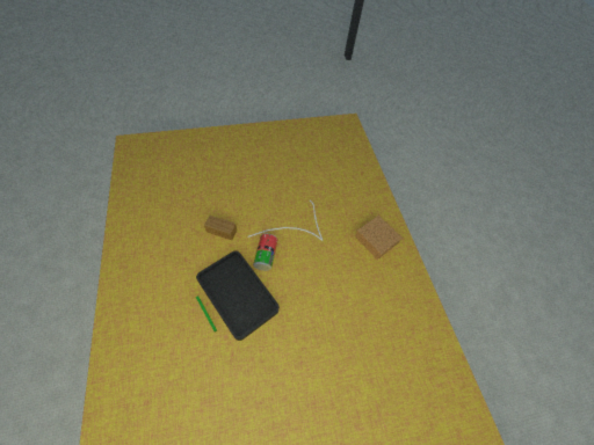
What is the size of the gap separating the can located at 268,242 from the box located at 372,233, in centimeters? 30.0 centimeters
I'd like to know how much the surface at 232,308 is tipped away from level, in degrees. 0 degrees
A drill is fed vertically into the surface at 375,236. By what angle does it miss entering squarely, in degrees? 1 degree
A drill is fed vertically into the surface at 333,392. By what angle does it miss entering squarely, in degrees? 0 degrees
